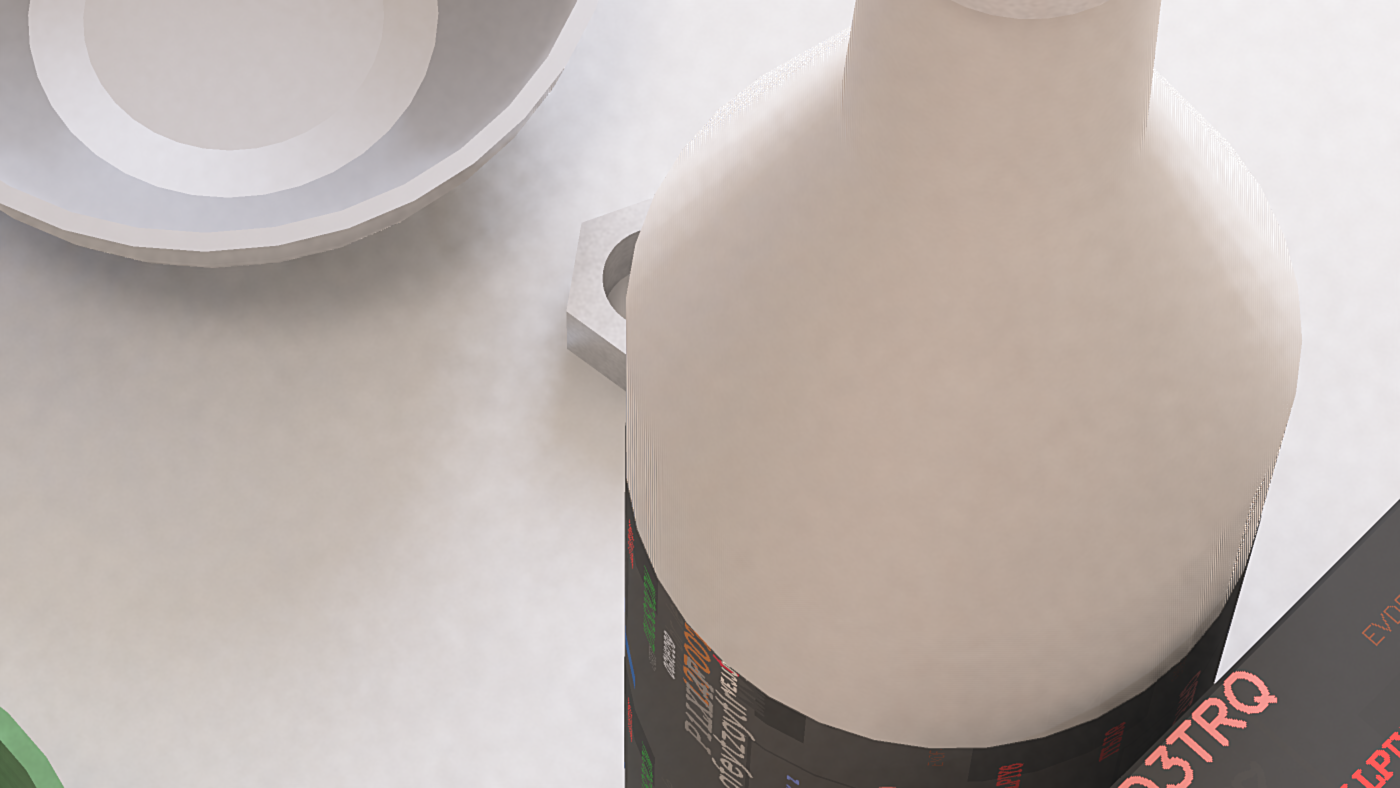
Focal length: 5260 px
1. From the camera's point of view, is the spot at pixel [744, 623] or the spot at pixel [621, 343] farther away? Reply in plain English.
The spot at pixel [621, 343], I'd say.
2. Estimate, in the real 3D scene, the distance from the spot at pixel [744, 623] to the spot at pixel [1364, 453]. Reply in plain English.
It comes to 21.4 centimetres.
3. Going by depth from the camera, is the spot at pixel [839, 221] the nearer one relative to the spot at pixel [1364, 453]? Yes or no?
Yes.
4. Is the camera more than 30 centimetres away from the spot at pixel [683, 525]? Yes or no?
Yes.
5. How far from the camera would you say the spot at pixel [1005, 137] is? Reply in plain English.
It's about 51.7 centimetres away.
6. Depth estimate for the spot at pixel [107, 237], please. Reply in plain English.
Looks like 75.1 centimetres.
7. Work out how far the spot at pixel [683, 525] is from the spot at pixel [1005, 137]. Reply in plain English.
Somewhere around 8.9 centimetres.
